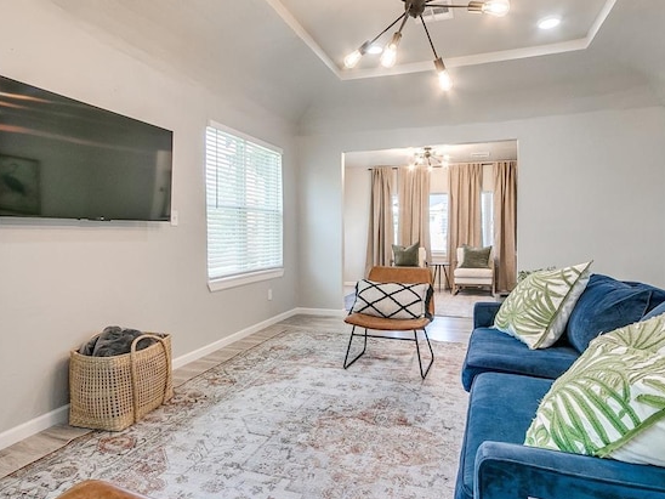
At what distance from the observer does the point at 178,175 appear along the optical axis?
3.25 m

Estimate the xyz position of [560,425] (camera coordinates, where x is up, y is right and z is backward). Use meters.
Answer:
(-0.45, 0.58, -1.00)

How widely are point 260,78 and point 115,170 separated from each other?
6.26 feet

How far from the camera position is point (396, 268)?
388 cm

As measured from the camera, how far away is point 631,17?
2911mm

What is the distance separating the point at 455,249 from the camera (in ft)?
25.5

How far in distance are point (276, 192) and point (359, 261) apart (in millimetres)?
4175

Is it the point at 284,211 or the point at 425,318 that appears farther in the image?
the point at 284,211

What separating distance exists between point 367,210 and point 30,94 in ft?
22.5

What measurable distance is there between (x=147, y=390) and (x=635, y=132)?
16.2 ft

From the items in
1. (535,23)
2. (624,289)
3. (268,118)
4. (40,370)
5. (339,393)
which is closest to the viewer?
(624,289)

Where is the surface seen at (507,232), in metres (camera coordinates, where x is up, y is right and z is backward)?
(0.32, 3.30, -7.35)

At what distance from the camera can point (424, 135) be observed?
4735mm

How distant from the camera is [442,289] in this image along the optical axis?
311 inches

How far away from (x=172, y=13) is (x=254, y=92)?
1.36 meters

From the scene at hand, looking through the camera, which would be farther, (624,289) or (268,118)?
(268,118)

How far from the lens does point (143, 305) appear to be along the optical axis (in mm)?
2954

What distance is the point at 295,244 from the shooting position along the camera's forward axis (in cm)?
532

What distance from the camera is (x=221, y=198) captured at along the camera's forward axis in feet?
12.5

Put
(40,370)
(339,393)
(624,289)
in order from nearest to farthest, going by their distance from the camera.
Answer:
1. (624,289)
2. (40,370)
3. (339,393)

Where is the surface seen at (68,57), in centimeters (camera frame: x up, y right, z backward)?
(113, -156, -236)

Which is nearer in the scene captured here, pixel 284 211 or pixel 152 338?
pixel 152 338

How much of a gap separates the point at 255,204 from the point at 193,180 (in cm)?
104
